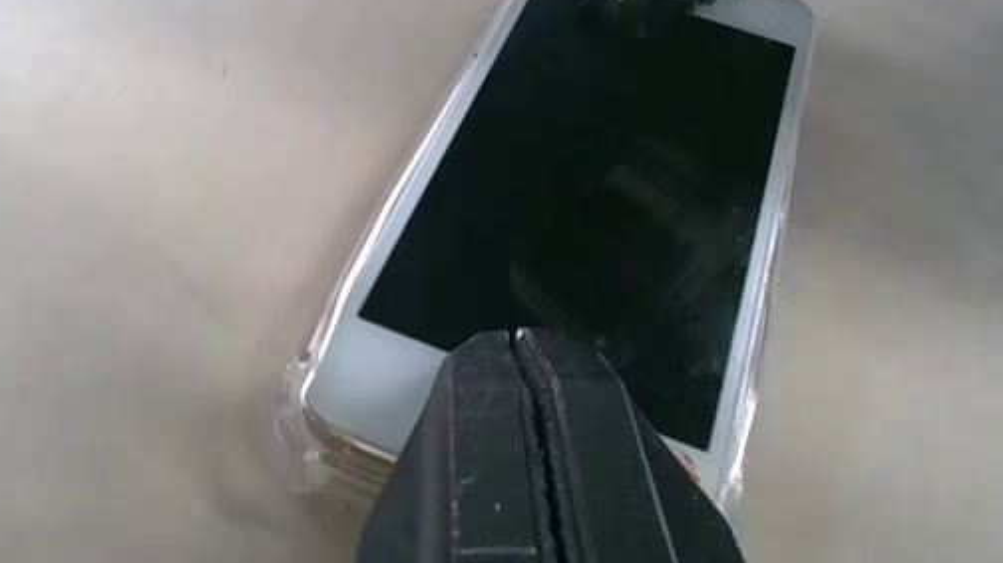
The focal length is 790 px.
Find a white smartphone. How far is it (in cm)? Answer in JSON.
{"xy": [594, 189], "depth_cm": 12.7}
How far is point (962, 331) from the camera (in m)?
0.128
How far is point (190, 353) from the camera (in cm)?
10.5
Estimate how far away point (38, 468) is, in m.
0.094
